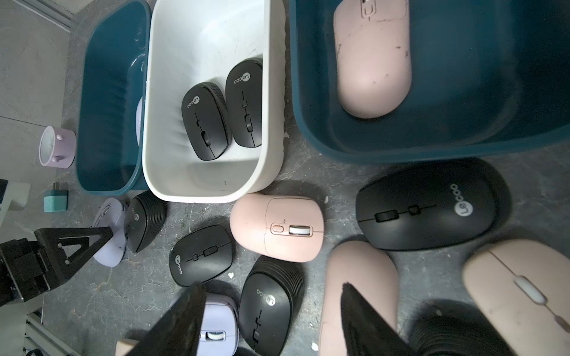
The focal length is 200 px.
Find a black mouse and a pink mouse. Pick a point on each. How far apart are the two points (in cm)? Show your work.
Black mouse: pixel (274, 286), depth ≈ 18.8 cm
Pink mouse: pixel (276, 224), depth ≈ 18.6 cm
Difference across the image ≈ 5.4 cm
Depth difference = 18.8 - 18.6 = 0.2 cm
Total distance = sqrt(difference across the image^2 + depth difference^2) = sqrt(5.4^2 + 0.2^2) = 5.4 cm
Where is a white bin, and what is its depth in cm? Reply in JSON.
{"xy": [204, 35], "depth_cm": 28.0}
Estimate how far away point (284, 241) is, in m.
0.184
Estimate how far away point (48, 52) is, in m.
0.528
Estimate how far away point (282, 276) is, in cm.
19.0
